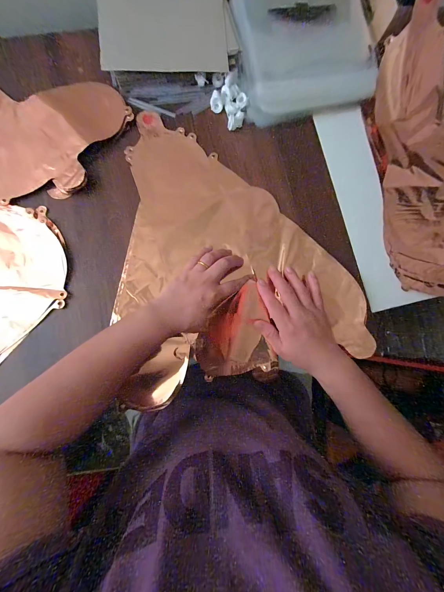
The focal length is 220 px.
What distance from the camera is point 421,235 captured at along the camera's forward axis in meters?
0.370

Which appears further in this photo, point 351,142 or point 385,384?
point 385,384

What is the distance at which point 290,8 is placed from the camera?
36.1cm

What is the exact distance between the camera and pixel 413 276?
0.354 metres

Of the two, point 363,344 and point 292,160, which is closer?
point 363,344

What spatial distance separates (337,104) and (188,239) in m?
0.350

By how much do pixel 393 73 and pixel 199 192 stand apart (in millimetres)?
366

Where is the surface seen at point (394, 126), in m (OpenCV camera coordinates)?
(0.294, -0.290, 0.379)

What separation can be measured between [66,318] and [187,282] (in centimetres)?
18.2

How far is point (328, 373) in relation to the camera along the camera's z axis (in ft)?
1.023

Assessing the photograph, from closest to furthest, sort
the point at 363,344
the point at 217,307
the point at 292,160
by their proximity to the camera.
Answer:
the point at 217,307
the point at 363,344
the point at 292,160

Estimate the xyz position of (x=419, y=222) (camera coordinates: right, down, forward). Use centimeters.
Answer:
(32.4, -12.0, 36.4)

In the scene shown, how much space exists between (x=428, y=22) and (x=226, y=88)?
12.31 inches

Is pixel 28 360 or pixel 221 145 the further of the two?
pixel 221 145

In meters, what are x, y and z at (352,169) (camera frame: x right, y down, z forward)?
(0.221, -0.216, 0.379)

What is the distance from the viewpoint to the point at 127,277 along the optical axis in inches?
12.98

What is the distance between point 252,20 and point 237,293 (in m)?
0.438

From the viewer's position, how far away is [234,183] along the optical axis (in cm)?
36.0

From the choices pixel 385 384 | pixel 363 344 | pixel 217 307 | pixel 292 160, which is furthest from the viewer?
pixel 385 384

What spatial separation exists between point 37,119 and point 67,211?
158mm

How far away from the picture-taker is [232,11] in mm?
361

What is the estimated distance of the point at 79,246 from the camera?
0.325m

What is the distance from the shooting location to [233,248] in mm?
348
